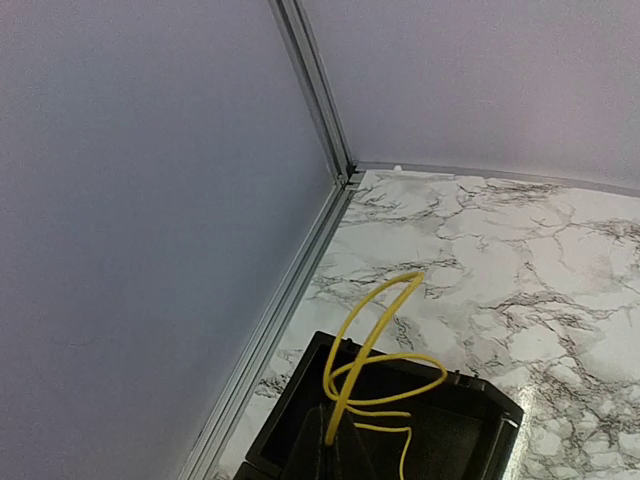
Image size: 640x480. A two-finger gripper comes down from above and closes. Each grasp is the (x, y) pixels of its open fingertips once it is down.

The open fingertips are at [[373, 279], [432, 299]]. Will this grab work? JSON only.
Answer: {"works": true}

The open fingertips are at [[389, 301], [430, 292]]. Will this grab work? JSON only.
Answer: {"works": true}

